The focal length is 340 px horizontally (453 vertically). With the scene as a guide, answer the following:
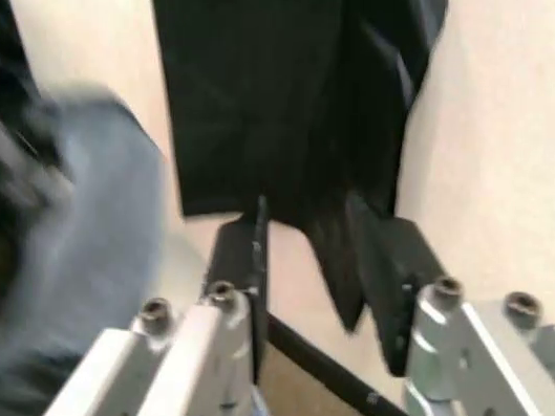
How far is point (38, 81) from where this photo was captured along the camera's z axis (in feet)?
2.282

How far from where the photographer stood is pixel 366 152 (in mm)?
295

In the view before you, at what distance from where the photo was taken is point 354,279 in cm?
34.2

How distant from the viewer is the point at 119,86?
55.7 cm

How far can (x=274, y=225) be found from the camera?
495mm

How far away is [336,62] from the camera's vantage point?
32.3cm

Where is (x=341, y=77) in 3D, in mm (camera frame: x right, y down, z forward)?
(59, -91, 319)

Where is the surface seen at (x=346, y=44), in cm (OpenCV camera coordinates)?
(6.1, -10.8, 30.2)

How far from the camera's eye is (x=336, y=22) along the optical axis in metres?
0.310

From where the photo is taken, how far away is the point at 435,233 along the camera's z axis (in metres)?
0.356

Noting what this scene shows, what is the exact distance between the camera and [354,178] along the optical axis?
1.061 feet

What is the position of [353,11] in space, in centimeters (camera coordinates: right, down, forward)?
(6.2, -12.2, 28.3)
